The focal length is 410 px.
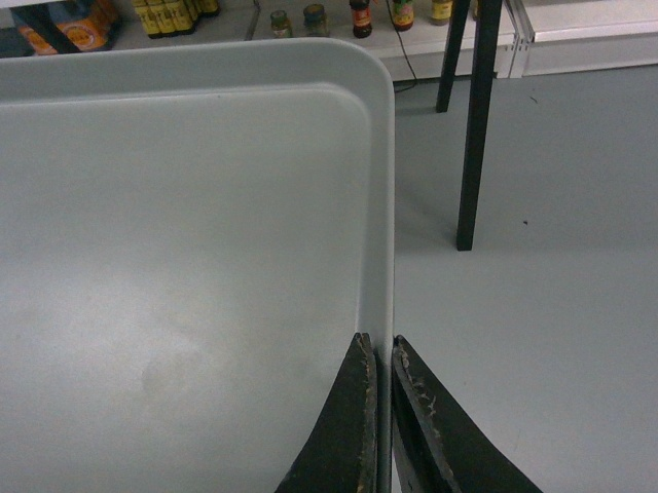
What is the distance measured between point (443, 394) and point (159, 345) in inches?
2.99

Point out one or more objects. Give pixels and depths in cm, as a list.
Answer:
- silver tray [186, 227]: 13.1 cm

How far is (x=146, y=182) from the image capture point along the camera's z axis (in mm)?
143

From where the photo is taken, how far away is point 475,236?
106.6 cm

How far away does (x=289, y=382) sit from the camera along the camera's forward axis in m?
0.103

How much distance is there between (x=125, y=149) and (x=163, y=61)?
0.036 m

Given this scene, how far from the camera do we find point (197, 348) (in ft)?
0.359

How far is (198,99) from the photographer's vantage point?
6.35 inches

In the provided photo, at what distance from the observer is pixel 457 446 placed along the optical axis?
0.213ft

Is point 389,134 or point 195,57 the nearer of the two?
point 389,134

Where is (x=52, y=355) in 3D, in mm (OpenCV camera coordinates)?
(-78, 28, 112)

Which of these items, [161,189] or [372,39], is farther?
[372,39]

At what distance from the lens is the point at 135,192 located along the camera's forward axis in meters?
0.140

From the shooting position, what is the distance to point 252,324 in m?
0.112

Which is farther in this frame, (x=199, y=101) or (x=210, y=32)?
(x=210, y=32)

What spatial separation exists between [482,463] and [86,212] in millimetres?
138

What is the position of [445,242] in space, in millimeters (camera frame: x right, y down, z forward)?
(283, -30, 1069)
